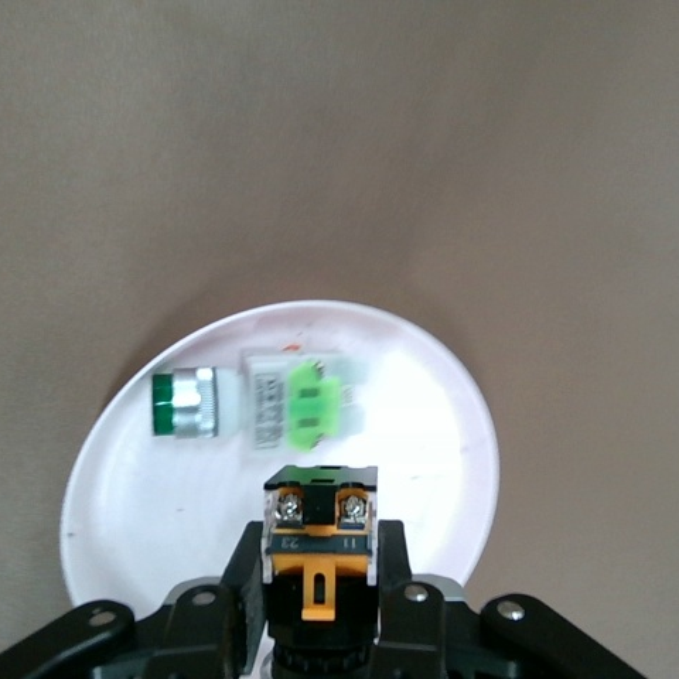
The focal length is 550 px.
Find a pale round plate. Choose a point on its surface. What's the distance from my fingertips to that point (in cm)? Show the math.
Where the fingertips would meet: at (325, 552), depth ≈ 16.4 cm
Pale round plate: at (159, 509), depth ≈ 22.6 cm
Forward = object depth − fingertip depth = 22.6 − 16.4 = 6.2 cm
Right of the fingertips ≈ -7.3 cm
Down from the fingertips ≈ 0.6 cm
Distance = √(forward² + right² + down²) = √(6.2² + (-7.3)² + 0.6²) = 9.6 cm
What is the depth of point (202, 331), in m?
0.206
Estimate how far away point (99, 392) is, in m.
0.211
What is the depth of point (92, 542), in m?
0.214
